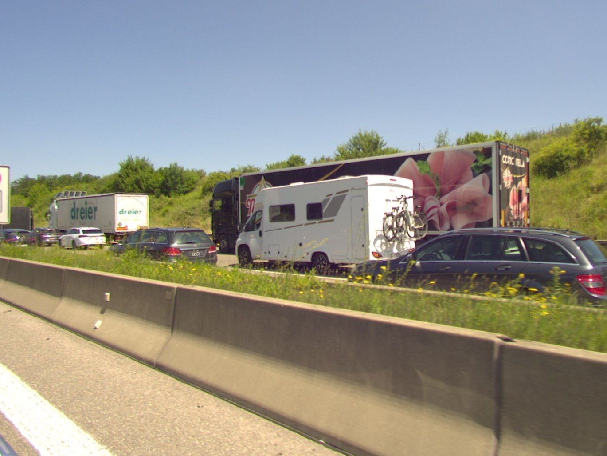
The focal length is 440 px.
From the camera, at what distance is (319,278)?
40.5 ft

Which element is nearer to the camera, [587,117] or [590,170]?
[590,170]

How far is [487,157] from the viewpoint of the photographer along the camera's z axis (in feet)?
43.8

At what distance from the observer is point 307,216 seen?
13.7 m

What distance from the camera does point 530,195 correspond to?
47.9ft

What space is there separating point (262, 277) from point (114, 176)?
243 ft

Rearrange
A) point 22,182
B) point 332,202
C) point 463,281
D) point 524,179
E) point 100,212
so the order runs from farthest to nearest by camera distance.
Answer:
point 100,212 > point 22,182 > point 524,179 > point 332,202 > point 463,281

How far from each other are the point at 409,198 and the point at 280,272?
459 cm

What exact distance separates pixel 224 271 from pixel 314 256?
11.3 ft

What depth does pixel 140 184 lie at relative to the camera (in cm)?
6531

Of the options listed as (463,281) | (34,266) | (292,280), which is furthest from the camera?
(292,280)

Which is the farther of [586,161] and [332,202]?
[586,161]

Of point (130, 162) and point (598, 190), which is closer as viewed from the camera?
point (598, 190)

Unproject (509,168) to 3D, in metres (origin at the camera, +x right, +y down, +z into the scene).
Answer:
(6.48, -1.83, 13.38)

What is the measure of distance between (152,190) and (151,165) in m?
9.54

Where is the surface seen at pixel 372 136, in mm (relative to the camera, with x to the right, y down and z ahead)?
(5441, -6942, 34087)

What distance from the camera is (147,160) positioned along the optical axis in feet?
239

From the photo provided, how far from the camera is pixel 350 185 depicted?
40.9 feet

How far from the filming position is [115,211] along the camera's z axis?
34.1 metres

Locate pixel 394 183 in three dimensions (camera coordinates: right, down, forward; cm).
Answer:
(263, -124, 1254)

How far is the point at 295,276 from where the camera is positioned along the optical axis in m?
13.1

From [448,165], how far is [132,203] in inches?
1082

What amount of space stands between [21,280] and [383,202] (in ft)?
27.7
